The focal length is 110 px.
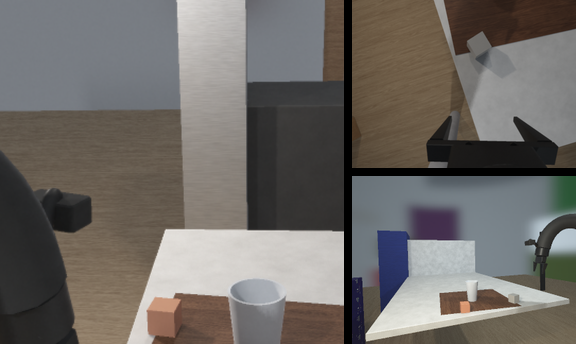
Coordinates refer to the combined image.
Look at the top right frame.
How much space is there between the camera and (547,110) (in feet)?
0.97

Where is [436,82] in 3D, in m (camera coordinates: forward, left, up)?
(0.999, 0.238, 0.011)

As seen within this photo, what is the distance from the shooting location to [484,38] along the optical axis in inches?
9.79

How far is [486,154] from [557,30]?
13.88 inches

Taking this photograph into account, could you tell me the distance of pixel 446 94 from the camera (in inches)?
39.52

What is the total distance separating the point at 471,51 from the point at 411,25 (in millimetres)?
940

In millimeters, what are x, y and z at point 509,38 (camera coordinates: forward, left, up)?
(287, -114, 113)

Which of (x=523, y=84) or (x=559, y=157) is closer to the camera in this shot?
(x=523, y=84)

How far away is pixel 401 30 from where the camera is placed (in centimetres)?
97.8

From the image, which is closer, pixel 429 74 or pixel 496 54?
pixel 496 54

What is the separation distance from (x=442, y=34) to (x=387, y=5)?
529mm

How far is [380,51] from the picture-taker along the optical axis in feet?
3.25

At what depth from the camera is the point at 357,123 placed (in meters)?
1.03

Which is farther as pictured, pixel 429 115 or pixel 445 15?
pixel 429 115

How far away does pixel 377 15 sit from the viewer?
3.192 feet

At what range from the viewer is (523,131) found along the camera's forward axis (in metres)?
0.12

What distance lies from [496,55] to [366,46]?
1188 millimetres

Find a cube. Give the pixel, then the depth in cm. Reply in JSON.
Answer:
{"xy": [478, 45], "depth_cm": 25.0}
